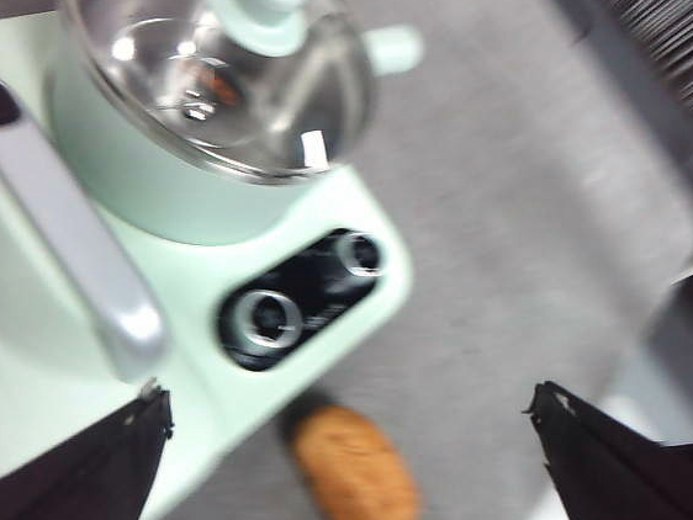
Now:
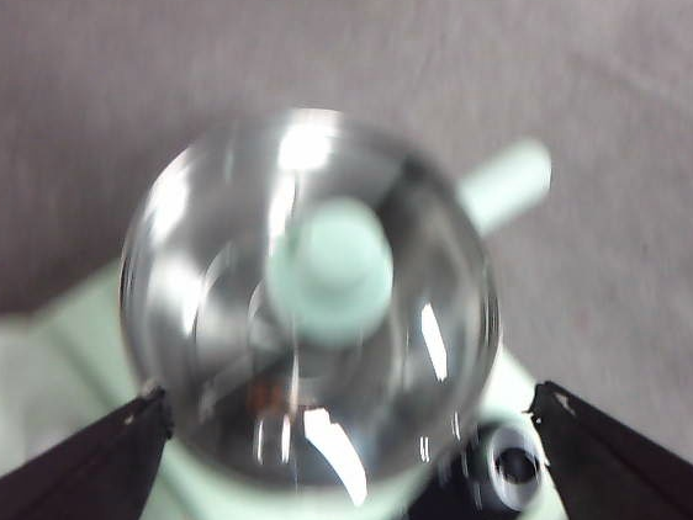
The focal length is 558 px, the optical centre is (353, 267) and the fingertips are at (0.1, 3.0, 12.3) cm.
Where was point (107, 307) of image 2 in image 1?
[12, 37]
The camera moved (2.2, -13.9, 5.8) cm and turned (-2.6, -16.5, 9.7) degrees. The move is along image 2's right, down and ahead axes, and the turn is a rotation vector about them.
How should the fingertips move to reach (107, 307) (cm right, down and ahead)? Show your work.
Match in image 1: (12, 37)
Lens distortion: small
Corrected for the turn = (12, 37) rotated by (2.6, 16.5, -9.7) degrees = (170, 80)
Disparity in y = 80 - 307 = -227 px
Pixels from centre = 80 - 267 = -187 px
Depth = (focal length · move down - pixels from centre · move ahead) / disparity = (558 · (-13.9) - (-187) · 5.8) / (-227) = (-7756.2 - (-1084.6)) / (-227) = -6671.6 / (-227) = 29.4 cm
Right of the camera ≈ -12.8 cm
Down from the camera ≈ 2.1 cm
From the fingertips = (right, down, depth) - fingertips = (-12.8, 2.1, 29.4) - (0.1, 3.0, 12.3) = (-12.9, -0.9, 17.1) cm
Would the fingertips close on that exact spot? no
